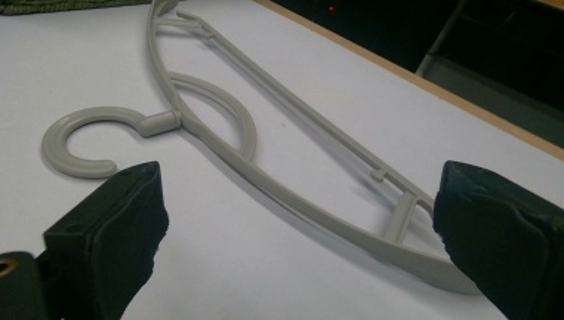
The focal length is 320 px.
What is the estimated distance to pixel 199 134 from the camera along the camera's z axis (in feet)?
0.732

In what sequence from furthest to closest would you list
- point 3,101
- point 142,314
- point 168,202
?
point 3,101
point 168,202
point 142,314

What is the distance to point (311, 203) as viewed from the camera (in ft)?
0.640

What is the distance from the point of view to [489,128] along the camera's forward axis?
1.221 feet

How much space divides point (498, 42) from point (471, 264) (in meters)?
1.841

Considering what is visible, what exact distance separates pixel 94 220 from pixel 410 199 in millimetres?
206

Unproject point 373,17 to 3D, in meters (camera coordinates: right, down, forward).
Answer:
(0.512, -0.801, 1.804)

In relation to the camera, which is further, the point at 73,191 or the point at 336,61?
the point at 336,61

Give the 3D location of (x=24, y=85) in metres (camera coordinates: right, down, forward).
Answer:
(-0.183, -0.053, 0.219)

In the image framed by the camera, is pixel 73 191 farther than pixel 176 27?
No

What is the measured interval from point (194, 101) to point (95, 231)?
0.697ft

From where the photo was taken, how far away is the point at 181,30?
352 millimetres

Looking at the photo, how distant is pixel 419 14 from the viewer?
1.653 m

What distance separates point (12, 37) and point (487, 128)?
478mm

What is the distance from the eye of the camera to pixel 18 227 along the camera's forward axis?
0.482 ft

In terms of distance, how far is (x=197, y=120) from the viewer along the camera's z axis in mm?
223

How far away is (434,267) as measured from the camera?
0.589ft
